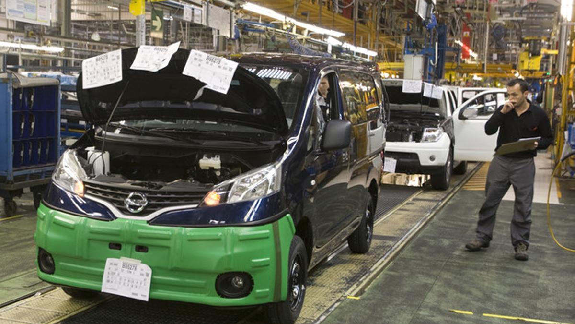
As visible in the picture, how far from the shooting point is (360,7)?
20.8 metres

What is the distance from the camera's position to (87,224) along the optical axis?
12.5 feet

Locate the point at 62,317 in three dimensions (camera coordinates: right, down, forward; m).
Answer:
(-1.48, 1.02, 4.29)

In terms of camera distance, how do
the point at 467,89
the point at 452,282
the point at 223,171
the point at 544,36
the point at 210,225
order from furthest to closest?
the point at 544,36 > the point at 467,89 > the point at 452,282 > the point at 223,171 > the point at 210,225

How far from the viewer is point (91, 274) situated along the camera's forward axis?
385 centimetres

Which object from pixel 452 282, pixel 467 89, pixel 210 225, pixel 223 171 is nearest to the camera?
pixel 210 225

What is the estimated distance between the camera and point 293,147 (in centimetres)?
419

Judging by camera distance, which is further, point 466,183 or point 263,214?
point 466,183

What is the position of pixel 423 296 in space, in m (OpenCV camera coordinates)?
(1.08, 1.06, 5.14)

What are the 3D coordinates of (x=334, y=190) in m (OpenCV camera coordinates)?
(0.36, 0.22, 5.04)

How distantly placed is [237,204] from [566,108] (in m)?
10.6

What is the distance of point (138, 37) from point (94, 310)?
4542 millimetres

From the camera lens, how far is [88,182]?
406cm

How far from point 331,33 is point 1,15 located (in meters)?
6.77

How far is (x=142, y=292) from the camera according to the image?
3.74m

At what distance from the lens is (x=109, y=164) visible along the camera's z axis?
15.2 feet

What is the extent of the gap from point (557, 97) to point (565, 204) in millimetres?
7556

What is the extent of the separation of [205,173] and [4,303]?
1.68 m

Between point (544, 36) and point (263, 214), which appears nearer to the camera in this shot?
point (263, 214)

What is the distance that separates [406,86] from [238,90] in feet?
22.8

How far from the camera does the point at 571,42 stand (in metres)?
13.0

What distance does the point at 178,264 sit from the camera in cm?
368

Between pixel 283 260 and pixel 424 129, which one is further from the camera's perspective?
pixel 424 129
